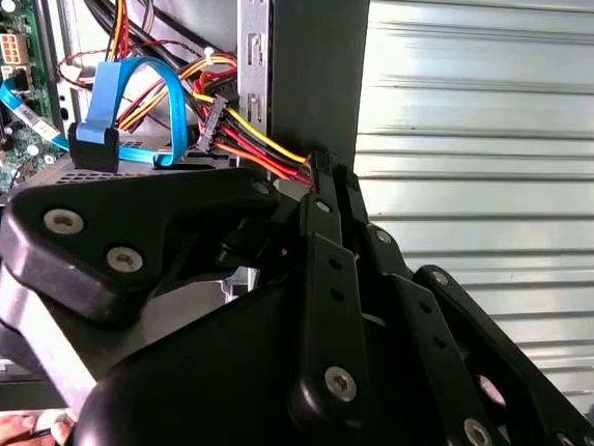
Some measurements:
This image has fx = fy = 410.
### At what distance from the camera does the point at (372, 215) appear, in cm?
The camera is separated from the point at (372, 215) by 38.1 cm.

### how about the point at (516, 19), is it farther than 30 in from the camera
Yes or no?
No.

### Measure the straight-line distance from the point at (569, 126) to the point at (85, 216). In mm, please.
The actual distance between the point at (569, 126) and the point at (85, 216) is close to 415 mm.

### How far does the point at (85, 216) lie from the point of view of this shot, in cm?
The distance from the camera to the point at (85, 216) is 7.6 cm.

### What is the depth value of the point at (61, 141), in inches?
The estimated depth of the point at (61, 141) from the camera is 10.1 in.

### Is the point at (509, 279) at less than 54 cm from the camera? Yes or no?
Yes.

